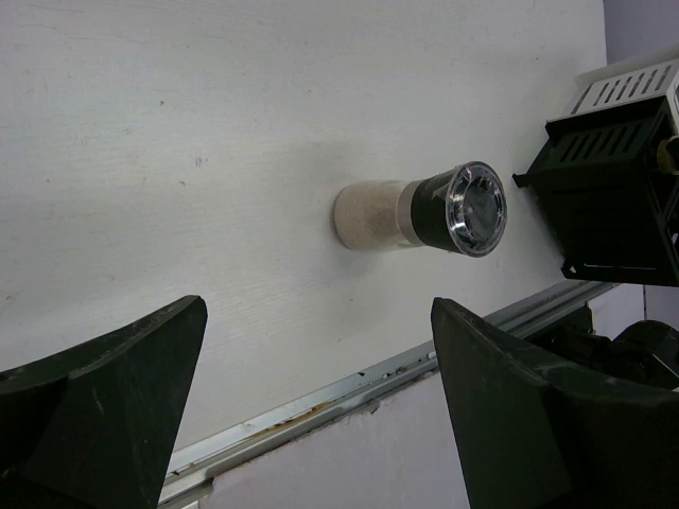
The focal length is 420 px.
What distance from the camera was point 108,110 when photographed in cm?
26.6

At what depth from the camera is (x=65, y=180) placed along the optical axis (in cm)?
25.5

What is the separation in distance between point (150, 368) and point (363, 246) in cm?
26.1

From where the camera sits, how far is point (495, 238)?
0.281 m

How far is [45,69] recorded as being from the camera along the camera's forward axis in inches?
9.70

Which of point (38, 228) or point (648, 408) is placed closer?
point (648, 408)

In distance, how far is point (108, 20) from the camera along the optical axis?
26.4cm

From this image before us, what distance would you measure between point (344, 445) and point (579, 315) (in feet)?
1.396

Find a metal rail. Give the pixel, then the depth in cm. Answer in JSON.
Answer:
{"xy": [318, 403], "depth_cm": 37.0}

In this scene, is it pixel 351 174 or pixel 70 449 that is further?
pixel 351 174

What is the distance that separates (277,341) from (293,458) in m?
0.103

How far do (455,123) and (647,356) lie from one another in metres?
0.327

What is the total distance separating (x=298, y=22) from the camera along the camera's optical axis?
33.8 cm

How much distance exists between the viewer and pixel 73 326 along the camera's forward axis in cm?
26.1

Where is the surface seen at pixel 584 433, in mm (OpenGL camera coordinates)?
(37, -26, -60)

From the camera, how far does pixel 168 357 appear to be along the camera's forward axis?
117 millimetres

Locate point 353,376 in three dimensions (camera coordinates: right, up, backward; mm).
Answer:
(21, -110, -389)

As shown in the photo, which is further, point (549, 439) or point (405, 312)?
point (405, 312)
